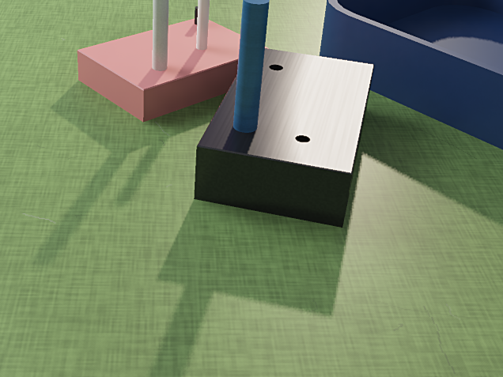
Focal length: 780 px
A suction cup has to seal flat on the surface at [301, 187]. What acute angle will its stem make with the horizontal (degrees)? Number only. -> 0
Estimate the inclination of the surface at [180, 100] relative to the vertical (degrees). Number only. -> 0
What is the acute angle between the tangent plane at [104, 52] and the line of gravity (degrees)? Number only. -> 90
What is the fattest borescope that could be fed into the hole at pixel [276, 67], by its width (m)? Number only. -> 0.007
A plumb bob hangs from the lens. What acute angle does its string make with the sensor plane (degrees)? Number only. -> 33
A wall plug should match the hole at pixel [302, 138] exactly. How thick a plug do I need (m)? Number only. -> 0.006
